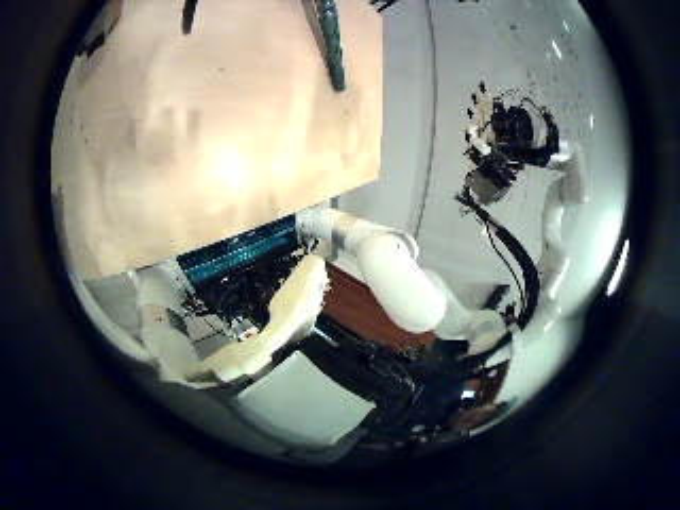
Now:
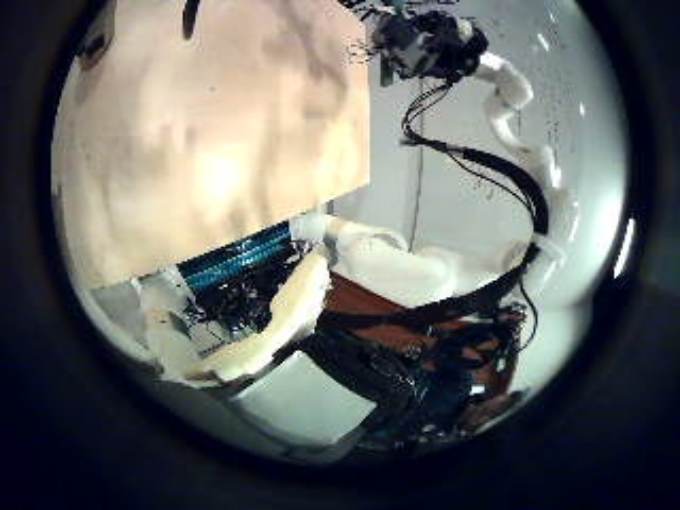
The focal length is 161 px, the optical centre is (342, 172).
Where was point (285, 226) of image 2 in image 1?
[291, 219]
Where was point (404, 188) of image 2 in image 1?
[412, 185]
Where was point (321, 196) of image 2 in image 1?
[330, 191]
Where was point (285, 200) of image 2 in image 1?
[292, 193]
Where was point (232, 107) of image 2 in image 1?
[240, 91]
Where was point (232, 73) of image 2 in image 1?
[241, 55]
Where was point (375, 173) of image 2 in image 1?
[382, 168]
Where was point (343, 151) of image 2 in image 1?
[354, 145]
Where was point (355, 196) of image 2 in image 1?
[361, 191]
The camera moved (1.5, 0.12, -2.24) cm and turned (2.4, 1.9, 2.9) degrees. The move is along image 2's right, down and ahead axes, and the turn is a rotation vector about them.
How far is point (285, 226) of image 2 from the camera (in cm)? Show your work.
Match in image 1: (291, 219)
Lens distortion: small
Corrected for the turn = (291, 219) rotated by (-2.4, -1.9, -2.9) degrees = (287, 230)
Parallax in y = 230 − 226 = 4 px, too small to triangulate
Depth by eye ≈ 44.1 cm
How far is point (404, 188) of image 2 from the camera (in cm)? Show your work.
Match in image 1: (412, 185)
Lens distortion: small
Corrected for the turn = (412, 185) rotated by (-2.4, -1.9, -2.9) degrees = (407, 188)
Parallax in x = 407 − 404 = 3 px, too small to triangulate
Depth by eye ≈ 110.1 cm
